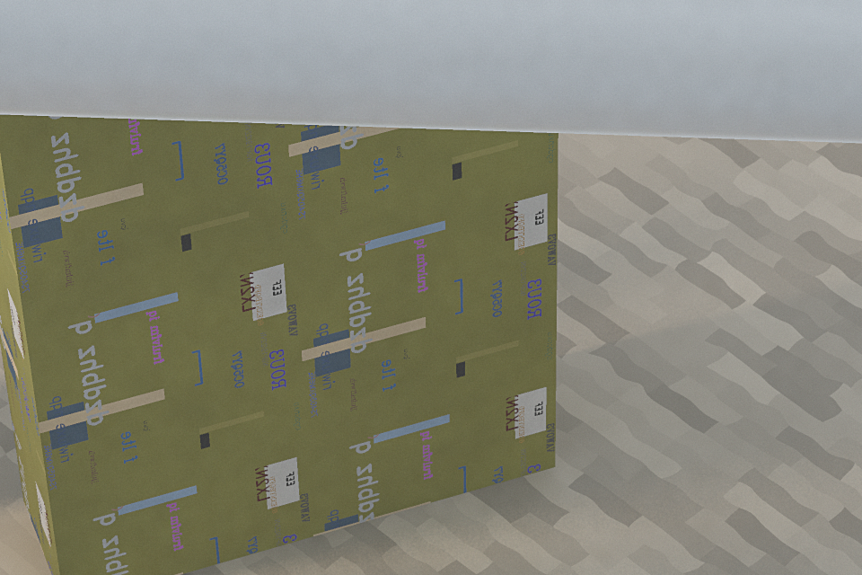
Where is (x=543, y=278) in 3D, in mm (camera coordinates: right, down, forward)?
(43, -3, 1321)

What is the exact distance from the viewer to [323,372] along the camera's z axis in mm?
1312

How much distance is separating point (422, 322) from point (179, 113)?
28.3 cm

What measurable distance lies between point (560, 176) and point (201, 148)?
336mm

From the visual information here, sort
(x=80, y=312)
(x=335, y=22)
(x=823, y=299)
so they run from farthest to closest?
1. (x=823, y=299)
2. (x=80, y=312)
3. (x=335, y=22)

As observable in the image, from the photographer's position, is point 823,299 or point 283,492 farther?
point 823,299

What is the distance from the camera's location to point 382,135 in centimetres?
124.1

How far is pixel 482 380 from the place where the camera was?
4.420 ft

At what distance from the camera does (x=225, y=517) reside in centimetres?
134.7

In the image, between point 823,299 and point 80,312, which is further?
point 823,299

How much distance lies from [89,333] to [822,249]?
0.372 m

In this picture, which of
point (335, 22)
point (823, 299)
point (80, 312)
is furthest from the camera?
point (823, 299)

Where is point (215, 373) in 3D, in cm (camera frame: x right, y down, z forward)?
(-8.0, 3.2, 129.2)

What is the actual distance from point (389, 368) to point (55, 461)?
132mm

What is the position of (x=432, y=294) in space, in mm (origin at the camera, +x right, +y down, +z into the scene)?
(1, 3, 1305)

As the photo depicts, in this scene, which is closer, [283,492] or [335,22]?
[335,22]

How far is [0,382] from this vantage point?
1438 millimetres

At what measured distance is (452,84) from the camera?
1042mm

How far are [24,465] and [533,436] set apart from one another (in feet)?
0.658

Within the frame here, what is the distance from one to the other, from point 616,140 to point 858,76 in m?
0.487

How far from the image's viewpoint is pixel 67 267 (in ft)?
4.035

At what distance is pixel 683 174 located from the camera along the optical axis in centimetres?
152.1

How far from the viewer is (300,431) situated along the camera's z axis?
1330 millimetres
